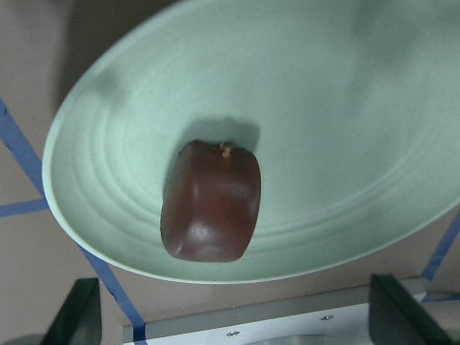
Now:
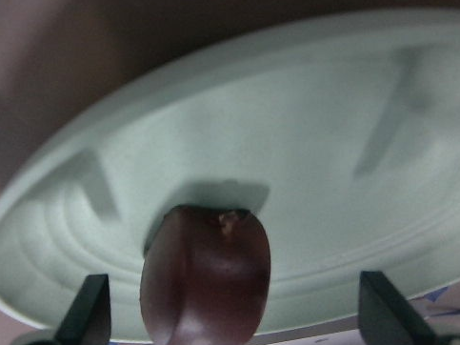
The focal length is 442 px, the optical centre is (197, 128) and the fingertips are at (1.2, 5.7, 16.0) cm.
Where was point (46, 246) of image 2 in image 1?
[88, 174]
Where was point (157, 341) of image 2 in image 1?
[172, 251]
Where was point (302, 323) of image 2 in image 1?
[300, 271]
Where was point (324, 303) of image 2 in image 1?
[317, 252]
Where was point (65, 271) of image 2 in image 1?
[101, 202]
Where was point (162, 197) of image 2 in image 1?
[177, 134]
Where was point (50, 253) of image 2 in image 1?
[91, 182]
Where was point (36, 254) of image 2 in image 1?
[81, 178]
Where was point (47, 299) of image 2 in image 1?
[88, 221]
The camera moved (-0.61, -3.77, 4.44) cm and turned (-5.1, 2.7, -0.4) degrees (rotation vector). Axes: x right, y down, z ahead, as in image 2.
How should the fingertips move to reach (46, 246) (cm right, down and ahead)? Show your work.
Same point in image 1: (88, 174)
Lens distortion: small
Without the rotation = (88, 174) rotated by (5.1, -2.7, 0.4) degrees = (66, 134)
Parallax in y = 134 - 246 = -112 px
Pixels from centre = 134 - 128 = 6 px
Depth = (focal length * move down - pixels from centre * move ahead) / parallax = (442 * (-3.77) - 6 * 4.44) / (-112) = (-1666.34 - 26.64) / (-112) = -1692.98 / (-112) = 15.1 cm
Right of the camera = (x - centre x) * depth / focal length = (46 - 197) * 15.1 / 442 = -5.2 cm
Down from the camera = (y - centre y) * depth / focal length = (246 - 128) * 15.1 / 442 = 4.0 cm
Offset = (right, down, depth) - fingertips = (-5.2, 4.0, 15.1) - (1.2, 5.7, 16.0) = (-6.4, -1.7, -0.9) cm
Would the fingertips close on that exact spot? no
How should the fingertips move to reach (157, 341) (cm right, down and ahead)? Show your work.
Same point in image 1: (172, 251)
Lens distortion: small
Without the rotation = (172, 251) rotated by (5.1, -2.7, 0.4) degrees = (151, 210)
Parallax in y = 210 - 341 = -131 px
Pixels from centre = 210 - 128 = 82 px
Depth = (focal length * move down - pixels from centre * move ahead) / parallax = (442 * (-3.77) - 82 * 4.44) / (-131) = (-1666.34 - 364.08) / (-131) = -2030.42 / (-131) = 15.5 cm
Right of the camera = (x - centre x) * depth / focal length = (157 - 197) * 15.5 / 442 = -1.4 cm
Down from the camera = (y - centre y) * depth / focal length = (341 - 128) * 15.5 / 442 = 7.5 cm
Offset = (right, down, depth) - fingertips = (-1.4, 7.5, 15.5) - (1.2, 5.7, 16.0) = (-2.6, 1.8, -0.5) cm
Would the fingertips close on that exact spot? maybe
